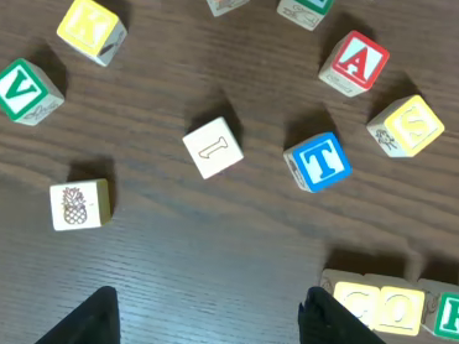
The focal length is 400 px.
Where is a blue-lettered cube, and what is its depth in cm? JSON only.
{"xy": [318, 162], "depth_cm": 25.8}
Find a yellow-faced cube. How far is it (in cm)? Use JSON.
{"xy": [93, 31], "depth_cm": 25.4}
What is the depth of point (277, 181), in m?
0.29
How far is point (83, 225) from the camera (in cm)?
25.7
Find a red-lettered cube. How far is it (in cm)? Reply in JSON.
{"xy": [354, 64], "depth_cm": 25.7}
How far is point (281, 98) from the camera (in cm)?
28.7
